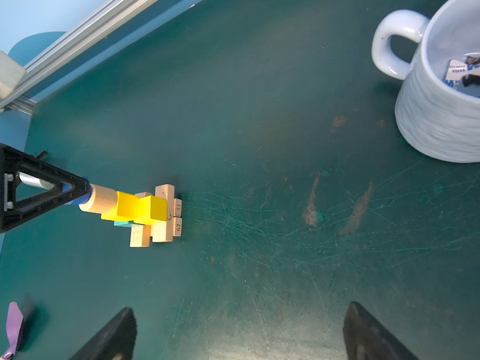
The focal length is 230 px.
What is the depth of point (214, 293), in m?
0.289
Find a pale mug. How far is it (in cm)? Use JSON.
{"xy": [461, 128], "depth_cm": 16.3}
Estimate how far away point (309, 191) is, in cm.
26.1
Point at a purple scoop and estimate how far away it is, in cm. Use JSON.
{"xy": [15, 318], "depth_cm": 45.8}
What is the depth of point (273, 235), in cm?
27.0
